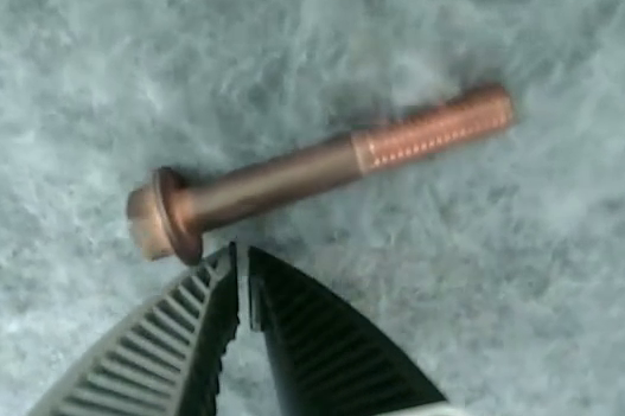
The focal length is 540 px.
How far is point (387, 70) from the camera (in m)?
0.11
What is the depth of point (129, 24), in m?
0.10
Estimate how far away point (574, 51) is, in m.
0.11
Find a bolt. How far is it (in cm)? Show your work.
Pixel: (318, 170)
Edge pixels: (129, 227), (484, 137)
Size in pixels = sqrt((484 - 129)^2 + (227 - 137)^2) = 366 px
Real size ≈ 7.9 cm
Depth = focal length * real size / size in pixels = 540 * 7.9 / 366 = 11.7 cm
